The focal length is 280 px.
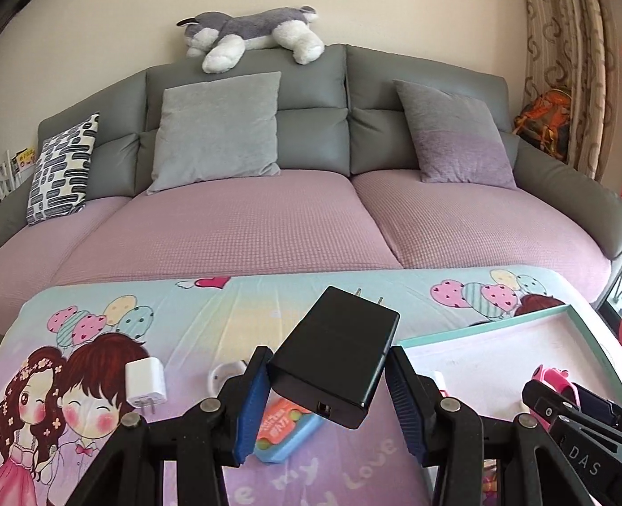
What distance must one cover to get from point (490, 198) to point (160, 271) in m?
0.824

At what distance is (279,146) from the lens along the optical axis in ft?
2.742

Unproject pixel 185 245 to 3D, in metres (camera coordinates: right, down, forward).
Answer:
(-0.229, -0.019, 0.468)

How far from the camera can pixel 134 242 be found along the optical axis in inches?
19.21

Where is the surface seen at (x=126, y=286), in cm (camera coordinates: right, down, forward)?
(-29.8, 4.5, 36.8)

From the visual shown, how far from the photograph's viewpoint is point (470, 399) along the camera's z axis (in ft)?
0.678

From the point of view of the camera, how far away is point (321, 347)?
10.3 centimetres

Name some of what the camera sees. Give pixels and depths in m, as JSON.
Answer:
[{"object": "teal-rimmed tray", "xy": [485, 331], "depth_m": 0.255}, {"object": "orange-and-blue card case", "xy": [283, 432], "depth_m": 0.186}, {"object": "black wall charger", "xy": [335, 362], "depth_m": 0.099}, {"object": "grey sofa", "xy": [315, 86], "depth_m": 0.859}, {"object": "white charger plug", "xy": [145, 383], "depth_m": 0.210}, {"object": "cartoon-print tablecloth", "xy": [194, 315], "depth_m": 0.316}]

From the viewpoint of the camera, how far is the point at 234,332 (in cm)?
29.4

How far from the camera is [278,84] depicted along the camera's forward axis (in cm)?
80.0

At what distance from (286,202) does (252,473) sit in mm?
519

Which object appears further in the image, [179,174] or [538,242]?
[179,174]

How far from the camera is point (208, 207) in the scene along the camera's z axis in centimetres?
58.5

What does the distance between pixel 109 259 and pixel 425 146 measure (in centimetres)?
87.5

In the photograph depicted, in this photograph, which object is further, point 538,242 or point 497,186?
point 497,186

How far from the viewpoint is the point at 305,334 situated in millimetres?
107

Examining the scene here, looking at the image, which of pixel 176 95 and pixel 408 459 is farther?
pixel 176 95

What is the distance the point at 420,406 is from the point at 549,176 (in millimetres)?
1175
